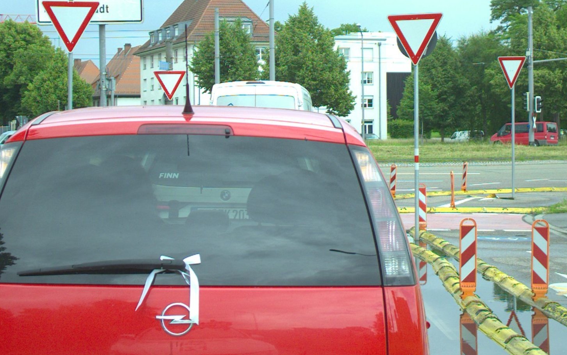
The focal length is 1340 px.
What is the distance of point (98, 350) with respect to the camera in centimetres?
390

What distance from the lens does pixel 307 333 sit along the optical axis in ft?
13.0

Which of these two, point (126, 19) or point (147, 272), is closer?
point (147, 272)

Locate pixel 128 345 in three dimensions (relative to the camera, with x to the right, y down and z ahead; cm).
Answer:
(-45, 48, 388)

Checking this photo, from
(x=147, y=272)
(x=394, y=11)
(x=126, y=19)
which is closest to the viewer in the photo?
(x=147, y=272)

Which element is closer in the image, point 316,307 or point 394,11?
point 316,307

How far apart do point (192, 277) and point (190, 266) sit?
12 centimetres

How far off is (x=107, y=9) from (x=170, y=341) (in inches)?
612

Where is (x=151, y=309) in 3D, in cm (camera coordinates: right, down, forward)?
(-38, 38, 391)

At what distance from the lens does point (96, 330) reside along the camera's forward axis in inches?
155

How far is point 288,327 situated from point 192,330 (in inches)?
11.2

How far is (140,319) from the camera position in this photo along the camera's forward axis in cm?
392

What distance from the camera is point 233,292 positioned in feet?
13.2

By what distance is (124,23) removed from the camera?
23.1 meters

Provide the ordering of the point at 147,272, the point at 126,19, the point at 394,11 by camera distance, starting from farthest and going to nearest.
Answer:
1. the point at 126,19
2. the point at 394,11
3. the point at 147,272

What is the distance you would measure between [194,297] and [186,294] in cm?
18

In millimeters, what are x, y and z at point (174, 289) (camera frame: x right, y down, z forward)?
(-321, 325, 3938)

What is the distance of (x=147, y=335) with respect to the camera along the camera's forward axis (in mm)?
3878

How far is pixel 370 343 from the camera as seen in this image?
13.1ft

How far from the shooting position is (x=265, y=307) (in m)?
3.95

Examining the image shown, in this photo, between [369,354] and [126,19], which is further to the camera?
[126,19]

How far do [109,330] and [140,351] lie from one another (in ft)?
0.36

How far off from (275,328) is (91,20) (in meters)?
15.5
